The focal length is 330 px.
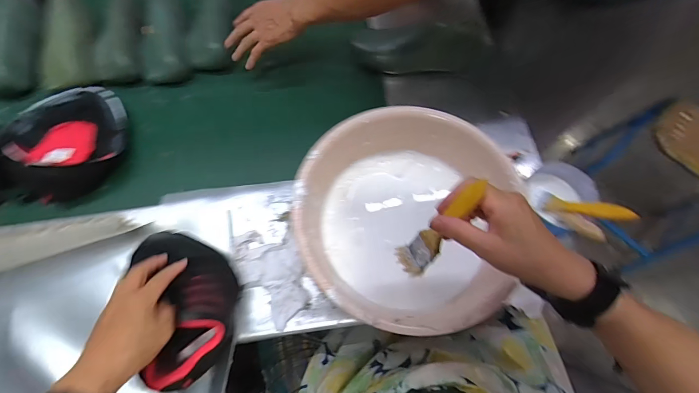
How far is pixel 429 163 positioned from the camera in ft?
1.75

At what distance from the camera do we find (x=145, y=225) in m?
0.53

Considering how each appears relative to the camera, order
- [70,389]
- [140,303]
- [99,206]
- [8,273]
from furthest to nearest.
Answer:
[99,206] > [8,273] > [140,303] > [70,389]

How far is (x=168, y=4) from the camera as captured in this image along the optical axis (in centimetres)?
69.8

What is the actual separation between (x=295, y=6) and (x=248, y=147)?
301 mm

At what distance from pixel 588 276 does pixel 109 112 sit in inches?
31.12

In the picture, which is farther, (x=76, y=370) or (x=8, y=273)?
(x=8, y=273)

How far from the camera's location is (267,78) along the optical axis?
28.01 inches

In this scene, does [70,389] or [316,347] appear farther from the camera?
[316,347]

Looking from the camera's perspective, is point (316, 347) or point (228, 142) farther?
point (228, 142)

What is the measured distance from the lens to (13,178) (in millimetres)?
570

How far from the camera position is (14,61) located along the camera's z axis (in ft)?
2.17

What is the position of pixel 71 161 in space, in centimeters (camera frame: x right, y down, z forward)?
(-49.1, -6.2, 58.5)

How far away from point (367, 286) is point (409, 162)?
8.31 inches

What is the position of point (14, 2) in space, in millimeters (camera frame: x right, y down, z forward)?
(-686, -397, 678)

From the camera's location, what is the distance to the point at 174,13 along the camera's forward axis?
2.282 feet

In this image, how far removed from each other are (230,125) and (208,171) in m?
0.11

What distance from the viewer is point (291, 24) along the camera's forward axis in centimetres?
56.0

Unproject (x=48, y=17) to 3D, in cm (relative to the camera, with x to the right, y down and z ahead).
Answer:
(-62.0, -36.9, 68.3)

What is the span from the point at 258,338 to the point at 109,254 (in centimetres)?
27.2

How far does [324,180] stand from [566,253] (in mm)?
319

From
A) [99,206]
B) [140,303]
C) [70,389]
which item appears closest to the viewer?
[70,389]

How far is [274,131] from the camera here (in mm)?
724
